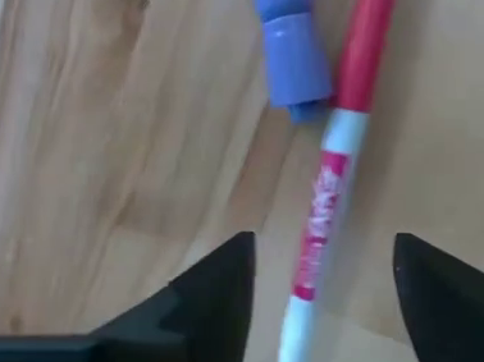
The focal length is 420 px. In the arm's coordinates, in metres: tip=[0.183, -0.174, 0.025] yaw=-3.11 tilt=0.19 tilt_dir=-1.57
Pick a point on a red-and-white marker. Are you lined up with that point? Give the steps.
Red-and-white marker: pixel (328, 179)
Where the gripper would land: (325, 232)
Error right in the image: about 0.001 m
Error up in the image: about 0.017 m
Image right, in the arm's axes = (cos(yaw), sin(yaw)) = (cos(-3.11), sin(-3.11)) = (-1.000, -0.032)
Image up, in the arm's axes = (-sin(yaw), cos(yaw)) = (0.032, -1.000)
Move = error right * image right + error up * image up = 0.001 * (-1.000, -0.032) + 0.017 * (0.032, -1.000) = (0.000, -0.017) m
New position = tip + move = (0.183, -0.174) + (0.000, -0.017) = (0.183, -0.191) m
Distance to move = sqrt(0.000^2 + (-0.017)^2) = 0.017 m
Lined up (within 0.02 m)? 0.017 < 0.02, so yes
